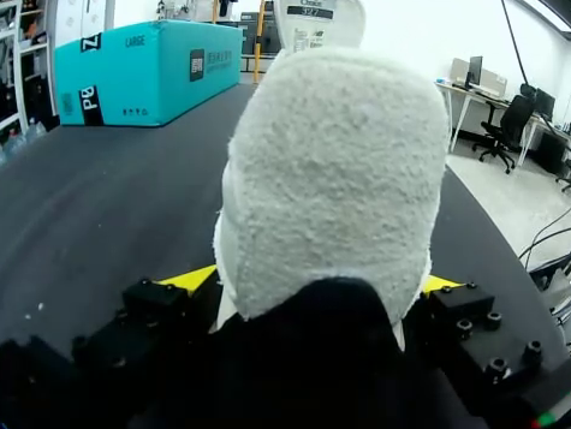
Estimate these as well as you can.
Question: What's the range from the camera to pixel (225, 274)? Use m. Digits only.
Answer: 0.080

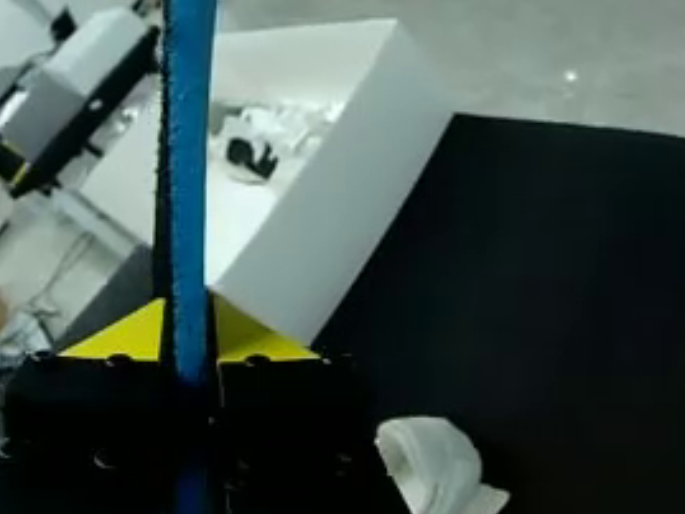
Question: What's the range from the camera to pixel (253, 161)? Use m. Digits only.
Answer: 0.647

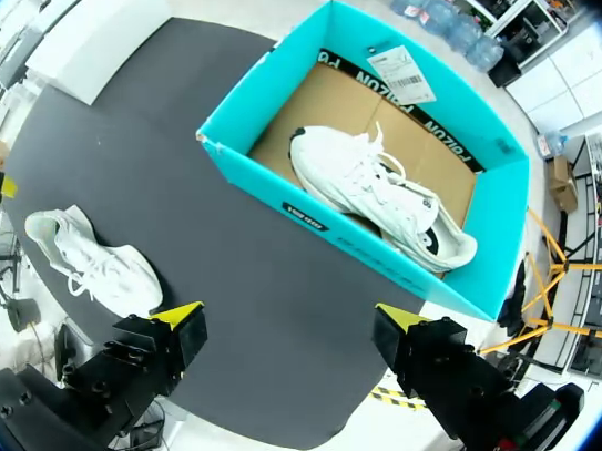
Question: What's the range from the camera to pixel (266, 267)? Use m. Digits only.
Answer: 0.333

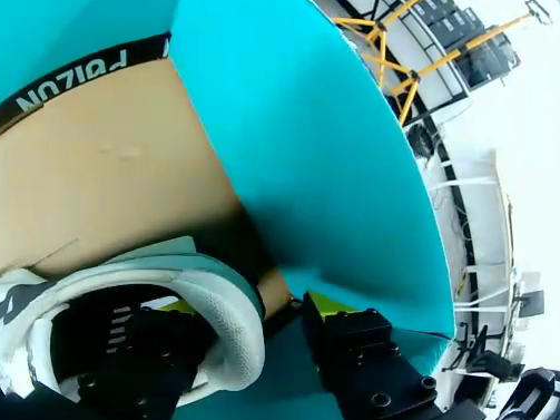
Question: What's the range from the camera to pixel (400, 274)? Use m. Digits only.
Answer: 0.096

